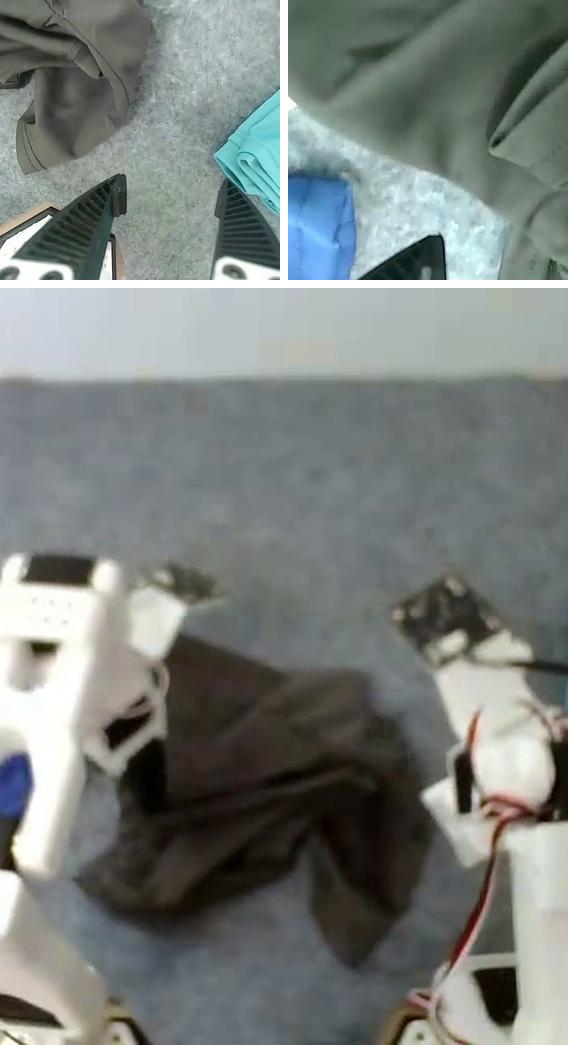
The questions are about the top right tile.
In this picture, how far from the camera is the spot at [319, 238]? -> 0.154 m.
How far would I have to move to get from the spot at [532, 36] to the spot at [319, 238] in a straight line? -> 0.082 m.
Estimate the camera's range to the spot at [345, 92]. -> 0.136 m.
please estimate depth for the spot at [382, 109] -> 0.138 m.
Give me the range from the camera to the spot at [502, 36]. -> 0.133 m.
